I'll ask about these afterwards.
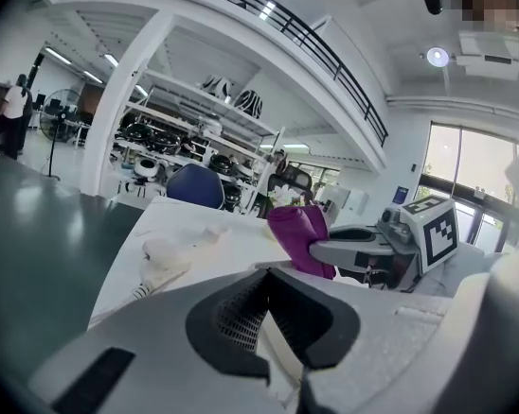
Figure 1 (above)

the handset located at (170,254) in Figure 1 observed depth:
0.20 m
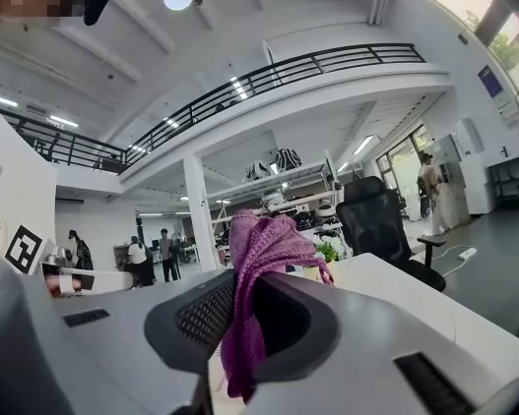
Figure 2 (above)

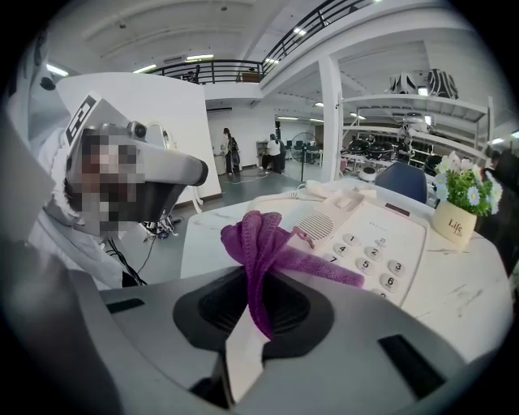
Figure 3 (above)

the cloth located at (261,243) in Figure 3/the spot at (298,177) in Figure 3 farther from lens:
The spot at (298,177) in Figure 3
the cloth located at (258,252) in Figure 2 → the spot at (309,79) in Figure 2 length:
2.57 m
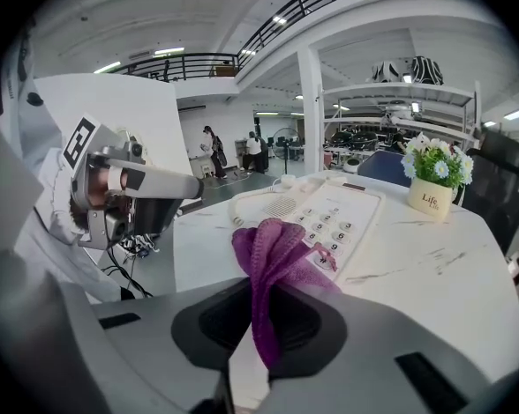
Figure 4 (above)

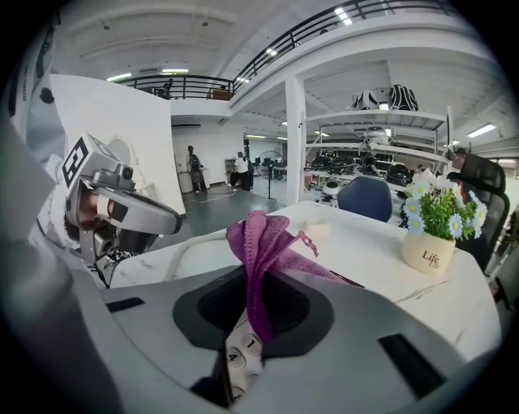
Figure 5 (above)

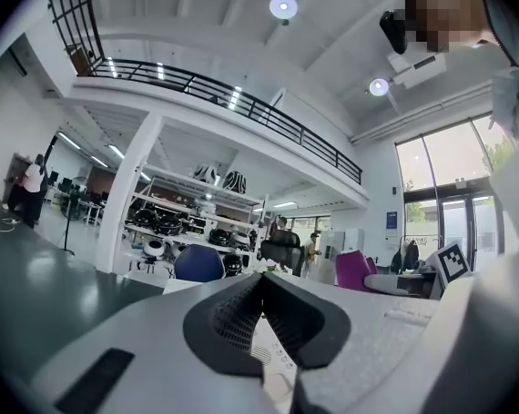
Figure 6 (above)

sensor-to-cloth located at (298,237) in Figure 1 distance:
0.18 m
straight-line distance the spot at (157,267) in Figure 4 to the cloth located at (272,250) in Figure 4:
1.64 m
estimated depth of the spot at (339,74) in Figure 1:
1.84 m
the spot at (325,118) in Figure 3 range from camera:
1.56 m
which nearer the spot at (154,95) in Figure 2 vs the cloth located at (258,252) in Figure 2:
The cloth located at (258,252) in Figure 2
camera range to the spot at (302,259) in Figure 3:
0.10 m
